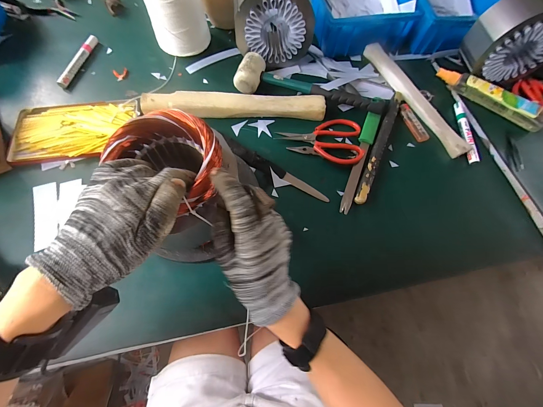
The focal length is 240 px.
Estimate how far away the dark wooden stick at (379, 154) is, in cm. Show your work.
Opposite edges: (399, 93), (358, 204)
Real span across the view ≈ 21.7 cm
Span in pixels = √((399 - 358)² + (204 - 93)²) = 118 px
Distance = focal length · real span / span in pixels = 240 · 21.7 / 118 = 44.1 cm
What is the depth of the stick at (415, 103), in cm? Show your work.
Opposite edges: (366, 46), (462, 154)
Real span across the view ≈ 29.1 cm
Span in pixels = √((462 - 366)² + (154 - 46)²) = 144 px
Distance = focal length · real span / span in pixels = 240 · 29.1 / 144 = 48.5 cm
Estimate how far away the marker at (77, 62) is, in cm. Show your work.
Opposite edges: (95, 36), (60, 86)
Real span across the view ≈ 12.6 cm
Span in pixels = √((95 - 60)² + (86 - 36)²) = 61 px
Distance = focal length · real span / span in pixels = 240 · 12.6 / 61 = 49.6 cm
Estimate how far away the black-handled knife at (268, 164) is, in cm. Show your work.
Opposite edges: (221, 133), (328, 202)
Real span across the view ≈ 22.1 cm
Span in pixels = √((328 - 221)² + (202 - 133)²) = 127 px
Distance = focal length · real span / span in pixels = 240 · 22.1 / 127 = 41.8 cm
